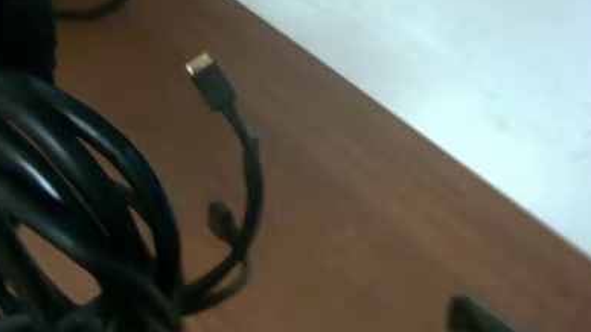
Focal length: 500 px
[request] Along the viewing direction, how far away is pixel <156, 288>?
[reply] 3.8in.
[request] Work out how far pixel <203, 124> is from the camera's viewpoint.
[reply] 26.2in.
[request] Distance of pixel <361, 41> from the lens?
[reply] 27.3in.
[request] In this picture, how far from the camera is pixel <562, 189>?
[reply] 24.1in.
[request] From the camera's viewpoint, is pixel <163, 154> closer in than pixel <579, 86>? Answer yes or no.
[reply] No.
[request] What's the distance from my viewpoint to pixel <518, 8>?
[reply] 20.4in.
[request] Can you measure pixel <562, 189> to pixel <518, 8>?
[reply] 9.3in.
[request] So how far is pixel <203, 124> from pixel <156, 288>?
[reply] 22.9in.
